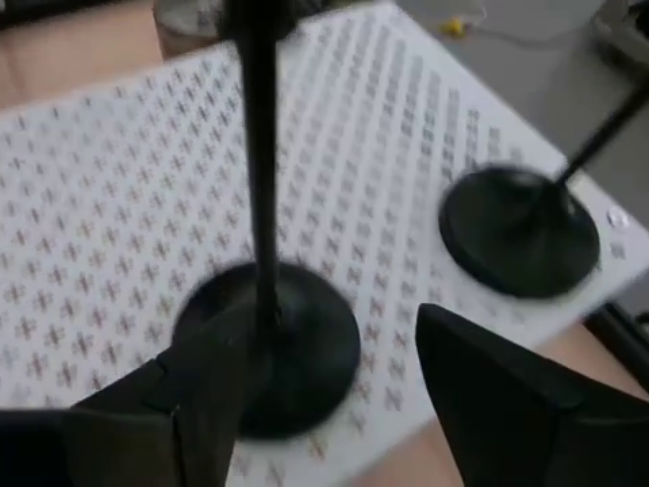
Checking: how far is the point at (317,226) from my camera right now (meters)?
Approximately 0.194 m.
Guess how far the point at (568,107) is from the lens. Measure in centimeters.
Close to 185.5 cm.
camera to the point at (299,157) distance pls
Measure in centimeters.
Close to 21.3 cm.
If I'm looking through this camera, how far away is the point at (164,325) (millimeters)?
161 mm from the camera.
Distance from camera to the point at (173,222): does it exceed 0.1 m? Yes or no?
Yes
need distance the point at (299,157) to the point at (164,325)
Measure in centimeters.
I get 10.2 cm.
